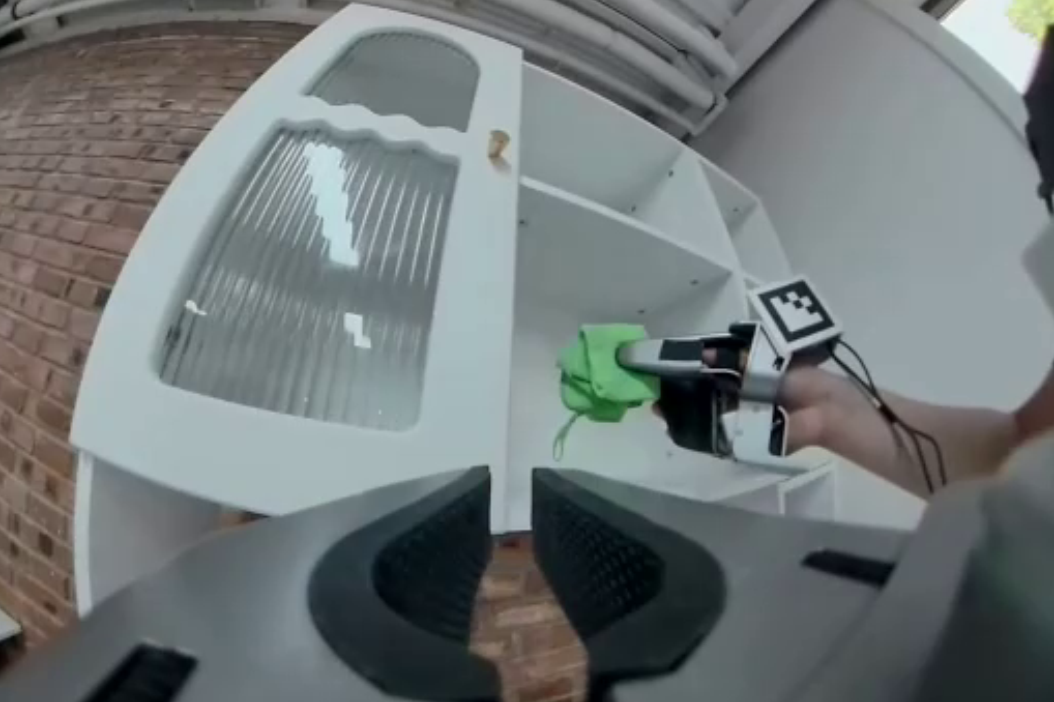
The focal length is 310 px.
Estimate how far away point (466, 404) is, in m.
0.20
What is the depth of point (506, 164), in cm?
29.9
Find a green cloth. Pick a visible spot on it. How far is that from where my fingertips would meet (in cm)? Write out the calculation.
Where the fingertips would meet: pixel (532, 458), depth ≈ 11.0 cm
Green cloth: pixel (601, 390), depth ≈ 27.4 cm
Ahead = object depth - fingertip depth = 27.4 - 11.0 = 16.4 cm
Right of the fingertips ≈ 7.4 cm
Down from the fingertips ≈ 1.5 cm
Distance = √(ahead² + right² + down²) = √(16.4² + 7.4² + 1.5²) = 18.1 cm
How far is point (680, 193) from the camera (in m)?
0.59
